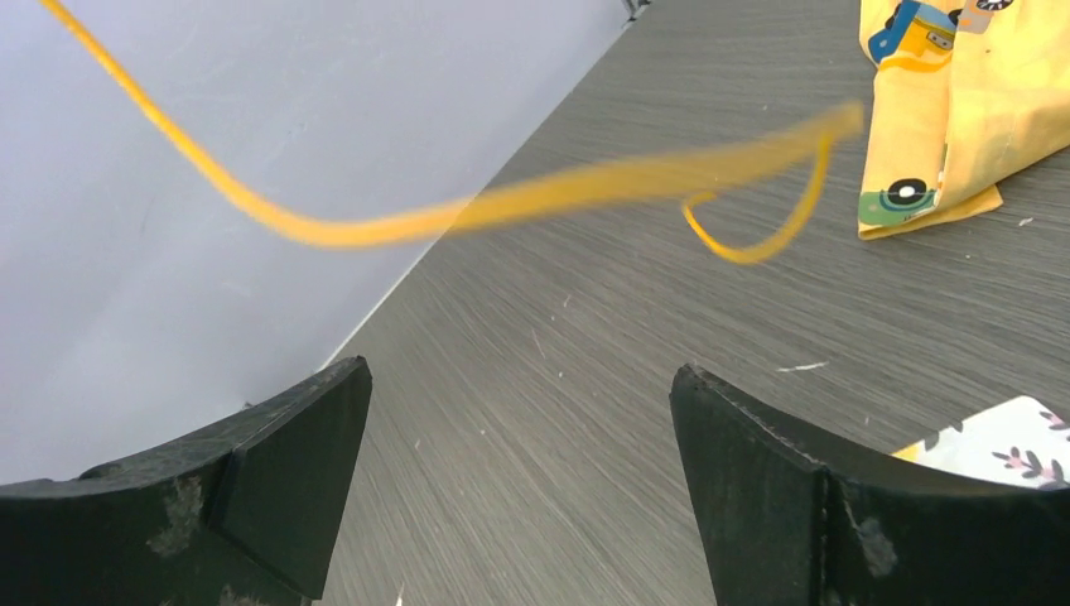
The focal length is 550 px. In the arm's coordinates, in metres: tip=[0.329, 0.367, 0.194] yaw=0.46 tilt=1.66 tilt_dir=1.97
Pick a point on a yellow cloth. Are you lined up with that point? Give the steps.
Yellow cloth: at (970, 57)
Spot straight below the gripper: (736, 577)
Error right in the picture ≈ 0.217 m
Error up in the picture ≈ 0.226 m
Picture right, in the arm's axes = (cos(yaw), sin(yaw)) = (cos(0.46), sin(0.46)) = (0.896, 0.444)
Picture up, in the arm's axes = (-sin(yaw), cos(yaw)) = (-0.444, 0.896)
Move = error right · picture right + error up · picture up = 0.217 · (0.896, 0.444) + 0.226 · (-0.444, 0.896) = (0.094, 0.299) m
New position = tip + move = (0.329, 0.367) + (0.094, 0.299) = (0.423, 0.666) m
Length of the move = √(0.094² + 0.299²) = 0.313 m
Lined up (within 0.02 m)? 0.313 ≥ 0.02, so no
